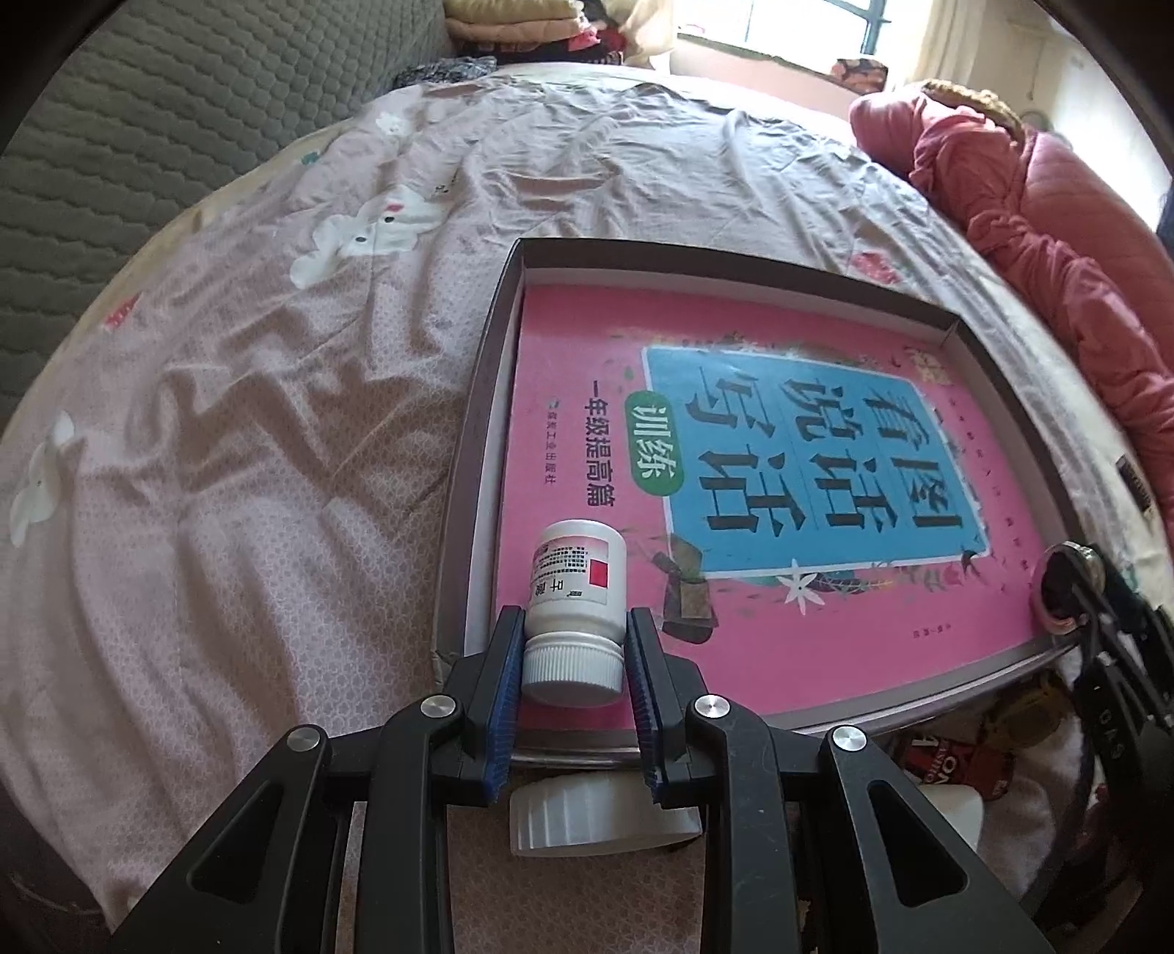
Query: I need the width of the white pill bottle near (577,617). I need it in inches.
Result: Maybe 1.0 inches.
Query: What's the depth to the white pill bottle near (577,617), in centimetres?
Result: Estimated at 10.4 centimetres.
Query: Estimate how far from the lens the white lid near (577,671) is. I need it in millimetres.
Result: 95 millimetres, roughly.
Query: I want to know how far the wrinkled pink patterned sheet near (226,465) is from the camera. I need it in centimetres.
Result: About 16.1 centimetres.
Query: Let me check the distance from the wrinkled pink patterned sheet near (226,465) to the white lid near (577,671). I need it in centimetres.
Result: approx 18.3 centimetres
